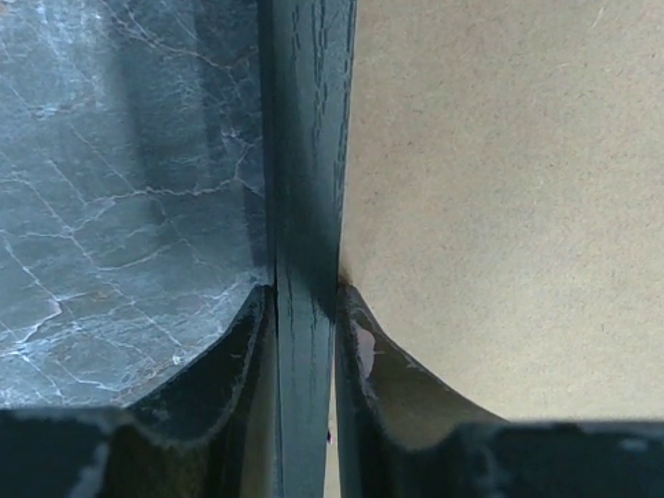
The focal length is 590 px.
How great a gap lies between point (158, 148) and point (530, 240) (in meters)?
0.102

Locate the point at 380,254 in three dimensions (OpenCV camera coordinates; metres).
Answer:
(0.013, 0.001, 0.157)

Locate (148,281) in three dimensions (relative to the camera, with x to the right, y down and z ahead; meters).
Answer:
(-0.046, 0.008, 0.148)

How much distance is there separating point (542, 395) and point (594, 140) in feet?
0.383

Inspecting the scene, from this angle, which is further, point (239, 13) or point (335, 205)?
point (335, 205)

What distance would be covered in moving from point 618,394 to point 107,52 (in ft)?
0.729

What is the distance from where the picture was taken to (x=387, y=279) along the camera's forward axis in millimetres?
164

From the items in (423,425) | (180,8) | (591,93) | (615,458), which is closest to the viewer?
(615,458)

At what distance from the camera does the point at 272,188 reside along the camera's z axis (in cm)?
13.2

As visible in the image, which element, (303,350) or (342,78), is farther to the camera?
(303,350)

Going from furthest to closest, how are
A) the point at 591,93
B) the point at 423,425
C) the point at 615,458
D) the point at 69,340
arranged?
the point at 69,340, the point at 591,93, the point at 423,425, the point at 615,458

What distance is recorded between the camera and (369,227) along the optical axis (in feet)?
0.491

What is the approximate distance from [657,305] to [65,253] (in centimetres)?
18.3

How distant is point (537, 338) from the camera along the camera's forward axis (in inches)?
7.82

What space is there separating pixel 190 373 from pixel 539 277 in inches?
4.74

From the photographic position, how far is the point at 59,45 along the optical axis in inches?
4.08

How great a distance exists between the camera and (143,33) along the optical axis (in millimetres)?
105

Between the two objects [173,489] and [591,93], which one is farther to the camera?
[591,93]

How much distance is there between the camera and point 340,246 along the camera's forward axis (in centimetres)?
15.2

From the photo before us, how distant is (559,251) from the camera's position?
0.560 ft

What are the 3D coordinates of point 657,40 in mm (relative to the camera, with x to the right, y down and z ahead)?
(71, -45, 128)

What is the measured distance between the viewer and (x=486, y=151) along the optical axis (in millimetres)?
140
